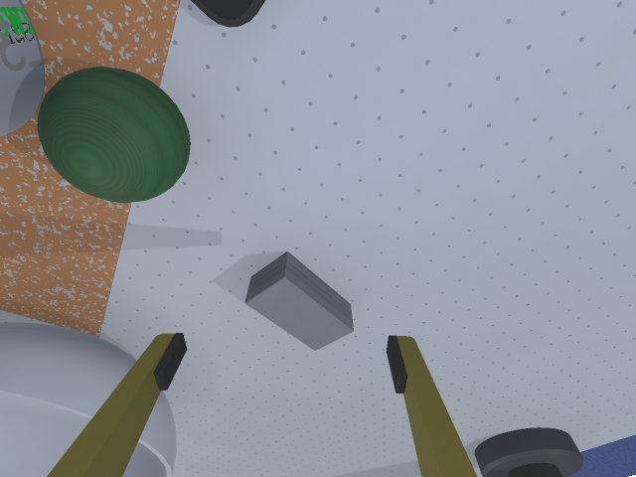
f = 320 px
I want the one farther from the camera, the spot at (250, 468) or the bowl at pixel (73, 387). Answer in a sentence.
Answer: Looking at the spot at (250, 468) and the bowl at pixel (73, 387), the one further back is the spot at (250, 468).
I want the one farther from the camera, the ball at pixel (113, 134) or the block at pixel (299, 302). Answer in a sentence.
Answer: Looking at the ball at pixel (113, 134) and the block at pixel (299, 302), the one further back is the block.
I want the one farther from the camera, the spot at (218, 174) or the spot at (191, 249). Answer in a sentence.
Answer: Looking at the spot at (218, 174) and the spot at (191, 249), the one further back is the spot at (191, 249).
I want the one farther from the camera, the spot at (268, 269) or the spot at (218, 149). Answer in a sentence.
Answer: Looking at the spot at (268, 269) and the spot at (218, 149), the one further back is the spot at (268, 269).
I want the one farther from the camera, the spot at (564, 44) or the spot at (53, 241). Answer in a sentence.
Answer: Looking at the spot at (564, 44) and the spot at (53, 241), the one further back is the spot at (53, 241).
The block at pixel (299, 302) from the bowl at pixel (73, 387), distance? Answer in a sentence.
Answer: The block at pixel (299, 302) and the bowl at pixel (73, 387) are 111 millimeters apart.
